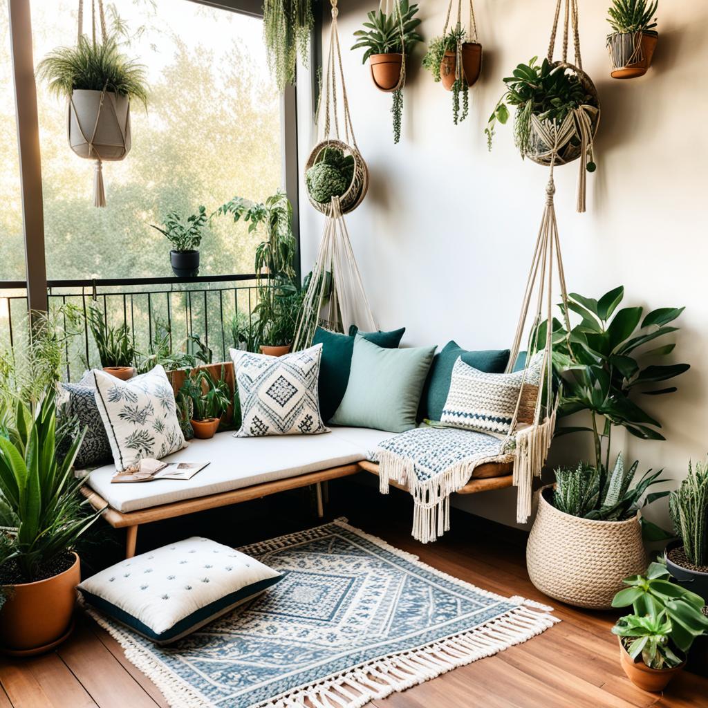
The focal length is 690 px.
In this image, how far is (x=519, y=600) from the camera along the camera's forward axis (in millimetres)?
2643

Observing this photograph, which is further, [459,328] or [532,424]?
[459,328]

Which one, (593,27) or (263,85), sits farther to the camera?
(263,85)

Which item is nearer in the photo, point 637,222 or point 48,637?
point 48,637

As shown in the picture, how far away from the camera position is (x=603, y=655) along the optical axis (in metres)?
2.29

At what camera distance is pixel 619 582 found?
98.5 inches

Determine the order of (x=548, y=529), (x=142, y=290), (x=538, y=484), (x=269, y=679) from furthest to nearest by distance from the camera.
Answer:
(x=142, y=290), (x=538, y=484), (x=548, y=529), (x=269, y=679)

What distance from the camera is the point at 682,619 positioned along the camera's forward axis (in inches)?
80.9

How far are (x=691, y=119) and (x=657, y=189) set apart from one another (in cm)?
27

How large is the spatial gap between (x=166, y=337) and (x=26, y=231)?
91cm

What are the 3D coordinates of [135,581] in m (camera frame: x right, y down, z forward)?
(-0.76, 0.79, 2.41)

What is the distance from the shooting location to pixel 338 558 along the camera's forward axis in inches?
118

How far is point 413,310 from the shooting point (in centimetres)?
377

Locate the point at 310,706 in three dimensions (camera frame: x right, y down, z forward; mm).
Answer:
(-126, 1027, 2012)

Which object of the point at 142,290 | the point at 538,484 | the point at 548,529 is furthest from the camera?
the point at 142,290

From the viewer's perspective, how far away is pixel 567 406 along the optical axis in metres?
2.80

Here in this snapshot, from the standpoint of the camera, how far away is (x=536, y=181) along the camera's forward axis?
3.11 m

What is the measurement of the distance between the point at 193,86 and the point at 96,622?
2.83m

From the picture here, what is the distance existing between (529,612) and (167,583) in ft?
4.30

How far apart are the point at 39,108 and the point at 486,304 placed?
2396 mm

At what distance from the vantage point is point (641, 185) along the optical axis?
274cm

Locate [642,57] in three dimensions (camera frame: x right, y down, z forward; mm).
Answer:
(1065, -1094, 2551)

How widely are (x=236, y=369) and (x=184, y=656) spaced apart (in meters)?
1.54
